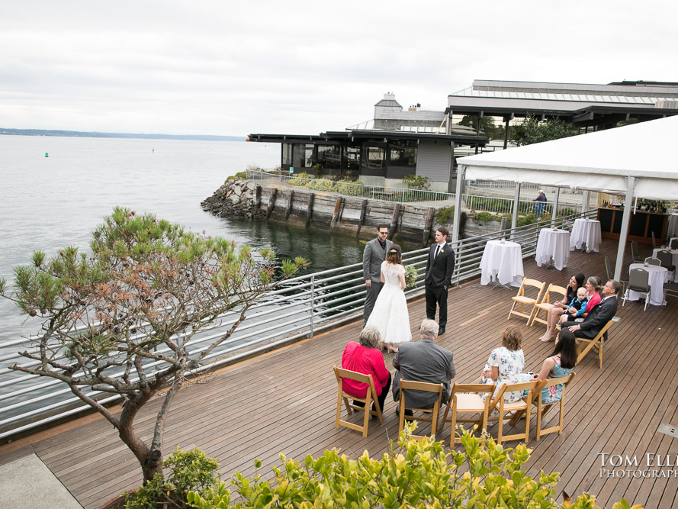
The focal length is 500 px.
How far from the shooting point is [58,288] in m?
3.12

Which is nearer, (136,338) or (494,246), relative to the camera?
(136,338)

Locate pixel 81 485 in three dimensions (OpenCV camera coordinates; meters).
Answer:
(-2.19, 1.96, 4.27)

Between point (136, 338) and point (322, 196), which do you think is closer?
point (136, 338)

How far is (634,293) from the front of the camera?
387 inches

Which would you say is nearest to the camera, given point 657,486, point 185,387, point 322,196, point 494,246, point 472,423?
point 657,486

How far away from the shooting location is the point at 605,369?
6.74 meters

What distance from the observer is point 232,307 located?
3800 mm

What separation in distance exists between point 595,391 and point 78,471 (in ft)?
18.8

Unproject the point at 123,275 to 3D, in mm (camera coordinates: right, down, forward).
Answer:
(-1451, 139, 3396)

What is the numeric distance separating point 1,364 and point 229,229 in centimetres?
1981

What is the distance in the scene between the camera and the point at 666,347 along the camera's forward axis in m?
7.55

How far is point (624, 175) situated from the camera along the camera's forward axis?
8547 millimetres

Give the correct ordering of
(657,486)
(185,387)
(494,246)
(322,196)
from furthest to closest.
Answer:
1. (322,196)
2. (494,246)
3. (185,387)
4. (657,486)

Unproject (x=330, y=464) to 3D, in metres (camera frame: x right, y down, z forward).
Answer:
(-0.04, 0.98, 2.32)

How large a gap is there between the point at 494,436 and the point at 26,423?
4.78m

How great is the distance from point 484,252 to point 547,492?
9.36 meters

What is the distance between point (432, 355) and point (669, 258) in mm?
8516

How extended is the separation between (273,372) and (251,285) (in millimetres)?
2598

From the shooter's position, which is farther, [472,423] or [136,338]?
[472,423]

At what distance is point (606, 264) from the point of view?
10300 mm

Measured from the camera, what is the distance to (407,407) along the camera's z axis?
4949 mm

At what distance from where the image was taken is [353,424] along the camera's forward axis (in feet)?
16.8
